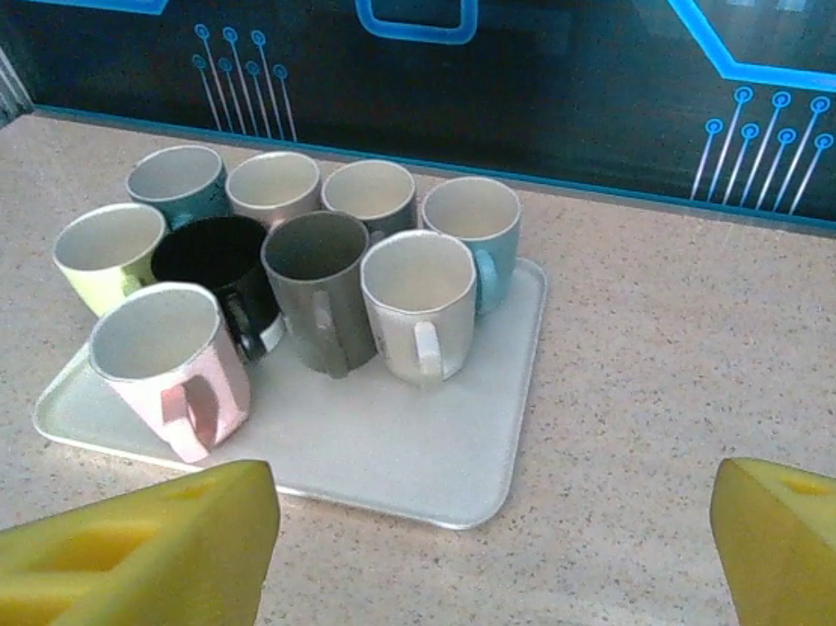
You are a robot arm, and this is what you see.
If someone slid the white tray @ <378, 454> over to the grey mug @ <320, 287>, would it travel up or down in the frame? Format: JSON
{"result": "up"}
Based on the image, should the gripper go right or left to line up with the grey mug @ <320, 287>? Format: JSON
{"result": "left"}
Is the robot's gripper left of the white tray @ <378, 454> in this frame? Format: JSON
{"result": false}
